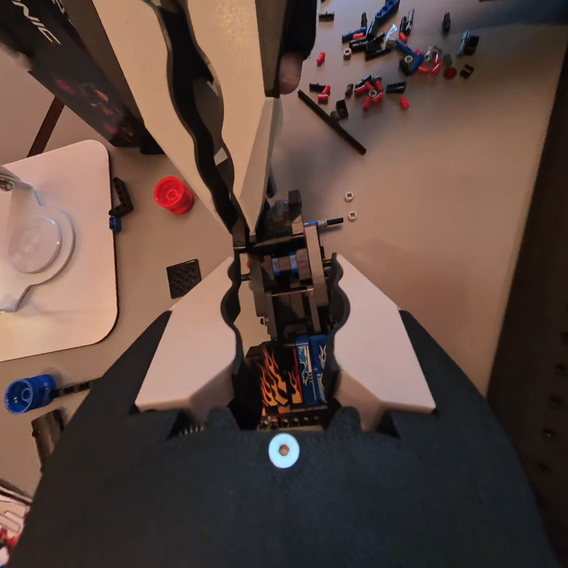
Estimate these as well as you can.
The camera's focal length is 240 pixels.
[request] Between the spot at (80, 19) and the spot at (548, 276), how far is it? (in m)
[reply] 0.297 meters
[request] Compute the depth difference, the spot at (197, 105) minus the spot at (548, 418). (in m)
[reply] -0.035 meters
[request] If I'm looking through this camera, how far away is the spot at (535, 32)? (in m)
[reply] 0.214 meters
